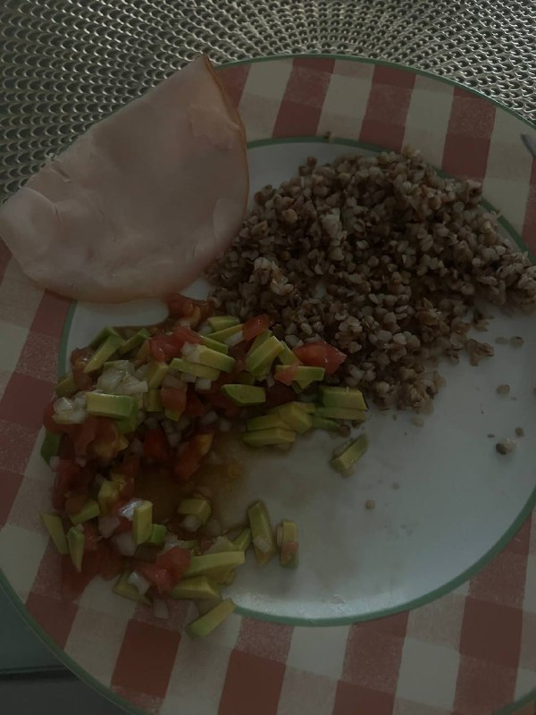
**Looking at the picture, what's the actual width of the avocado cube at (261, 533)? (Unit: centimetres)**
1 centimetre

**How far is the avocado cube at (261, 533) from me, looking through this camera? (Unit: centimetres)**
40 centimetres

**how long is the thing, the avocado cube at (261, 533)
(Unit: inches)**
1 inch

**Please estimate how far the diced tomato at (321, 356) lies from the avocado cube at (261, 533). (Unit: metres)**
0.08 metres

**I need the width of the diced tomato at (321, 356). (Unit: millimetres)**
10 millimetres

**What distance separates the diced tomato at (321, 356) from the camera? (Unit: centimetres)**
41 centimetres

